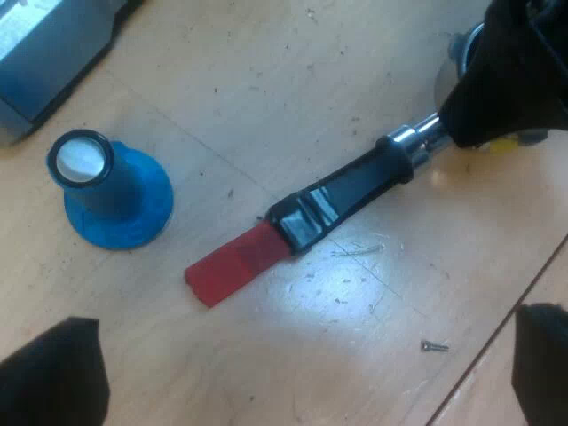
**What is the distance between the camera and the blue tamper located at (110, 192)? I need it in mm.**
215

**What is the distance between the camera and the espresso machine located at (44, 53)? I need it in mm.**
242

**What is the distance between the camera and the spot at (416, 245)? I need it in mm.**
276

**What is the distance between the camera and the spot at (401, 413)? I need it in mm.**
261

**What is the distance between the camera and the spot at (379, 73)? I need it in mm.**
292

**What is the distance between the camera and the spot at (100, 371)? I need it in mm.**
118

